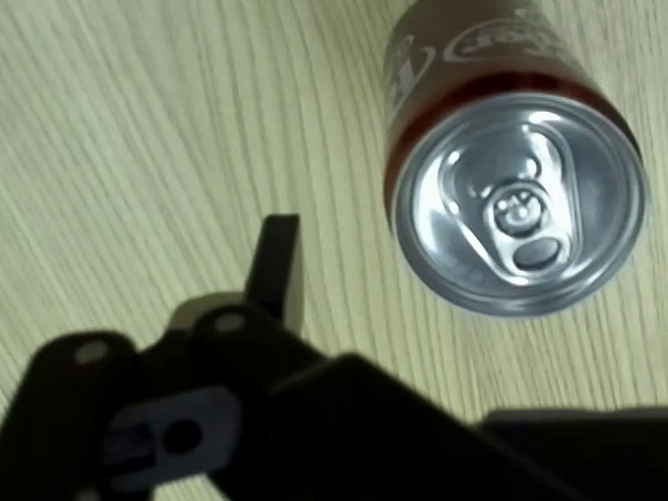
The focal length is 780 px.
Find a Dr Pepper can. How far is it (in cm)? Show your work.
Pixel: (512, 180)
Opposite edges: (394, 232), (591, 81)
Size in the image = sqrt((591 - 394)^2 + (232 - 81)^2) = 248 px
Physical size ≈ 5.2 cm
Distance from the camera = focal length * physical size / size in the image = 780 * 5.2 / 248 = 16.4 cm
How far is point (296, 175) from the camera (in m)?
0.277
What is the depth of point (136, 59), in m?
0.261
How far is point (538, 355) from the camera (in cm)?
30.6
